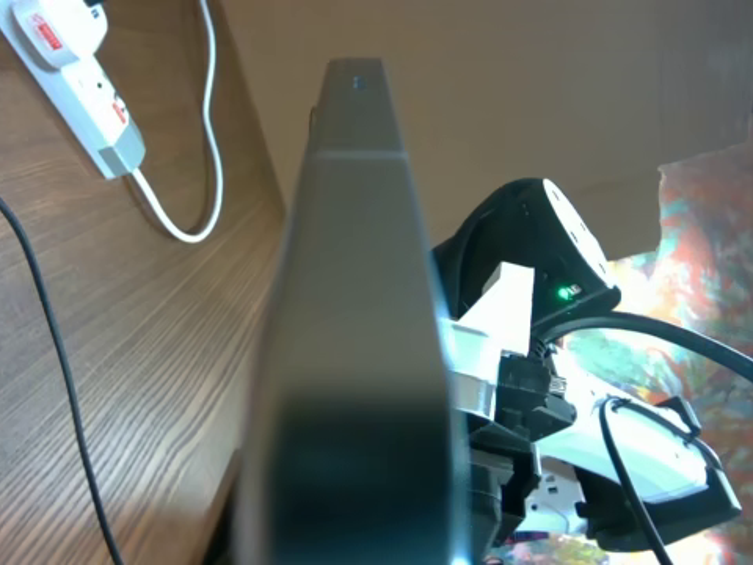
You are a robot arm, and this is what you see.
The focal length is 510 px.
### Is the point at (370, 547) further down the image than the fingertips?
Yes.

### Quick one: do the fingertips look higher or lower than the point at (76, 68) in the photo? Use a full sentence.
The fingertips are lower in the photo.

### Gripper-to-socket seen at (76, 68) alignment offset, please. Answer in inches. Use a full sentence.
To point right at the socket seen at (76, 68), I need to shift 8.7in to the left and 2.0in up.

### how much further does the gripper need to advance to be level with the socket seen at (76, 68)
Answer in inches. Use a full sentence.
In the gripper's forward direction, the gap from the tips to the socket seen at (76, 68) measures 14.2in.

